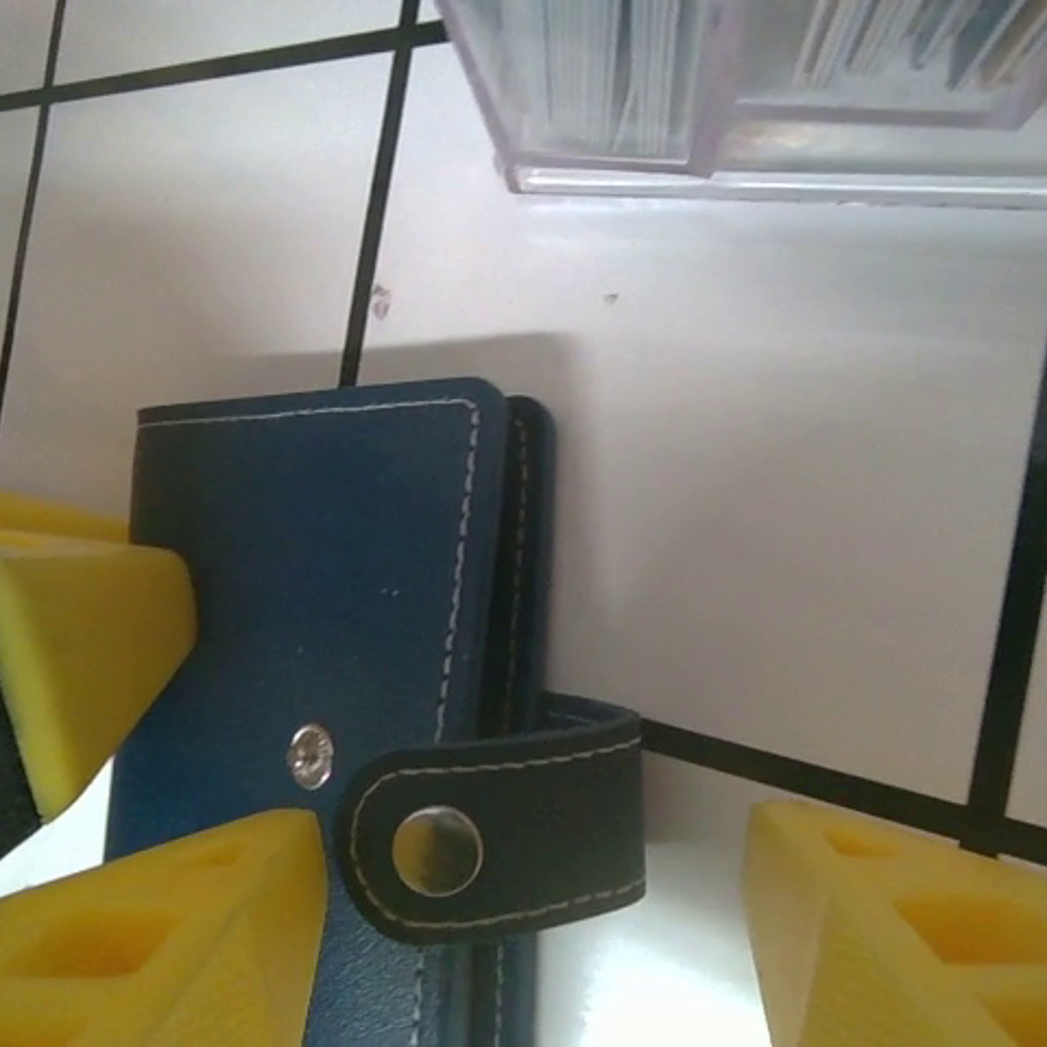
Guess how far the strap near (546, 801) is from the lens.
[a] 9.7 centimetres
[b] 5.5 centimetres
a
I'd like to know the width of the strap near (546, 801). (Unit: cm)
2.2 centimetres
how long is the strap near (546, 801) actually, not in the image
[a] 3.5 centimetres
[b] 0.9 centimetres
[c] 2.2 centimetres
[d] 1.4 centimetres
a
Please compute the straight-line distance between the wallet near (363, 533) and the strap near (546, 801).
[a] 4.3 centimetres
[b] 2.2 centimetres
a
